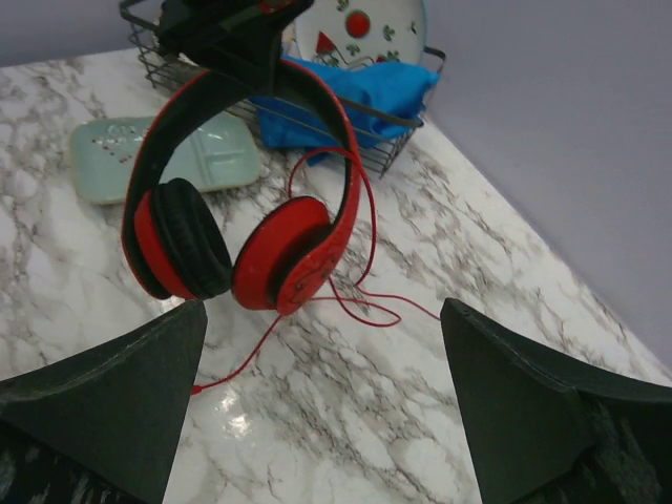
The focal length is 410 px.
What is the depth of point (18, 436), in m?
0.06
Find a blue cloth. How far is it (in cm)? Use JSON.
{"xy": [393, 88], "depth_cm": 51.9}
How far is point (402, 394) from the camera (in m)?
0.45
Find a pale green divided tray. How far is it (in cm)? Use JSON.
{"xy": [217, 158], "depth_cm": 54.8}
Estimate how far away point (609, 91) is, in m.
0.49
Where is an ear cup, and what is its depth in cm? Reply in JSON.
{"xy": [297, 225], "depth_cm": 24.1}
